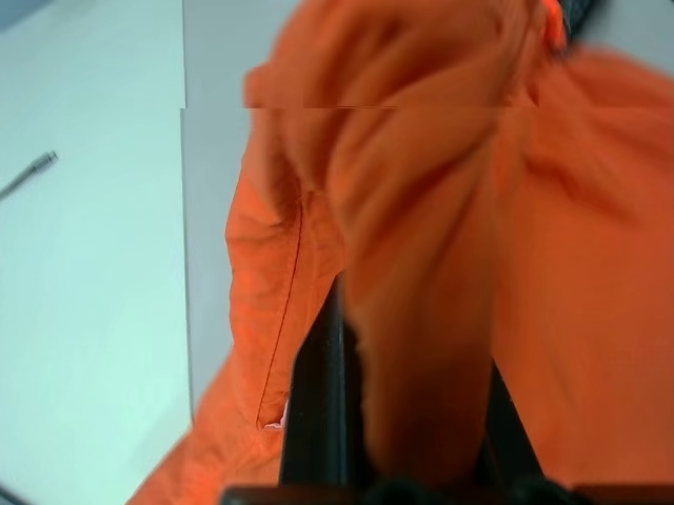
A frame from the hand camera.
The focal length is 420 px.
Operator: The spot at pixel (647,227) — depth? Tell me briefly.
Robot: 6.9 in, roughly.
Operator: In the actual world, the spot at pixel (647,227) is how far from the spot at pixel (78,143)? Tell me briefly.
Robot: 20.1 in
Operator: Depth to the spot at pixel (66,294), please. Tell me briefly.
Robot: Depth: 15.1 in.
